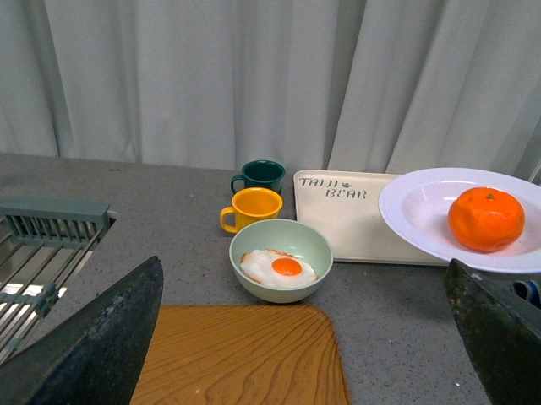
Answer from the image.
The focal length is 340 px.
The plate at (414, 202) lies roughly 0.427 metres from the fingertips.
The distance separating the orange at (485, 218) from the fingertips is 0.387 metres.
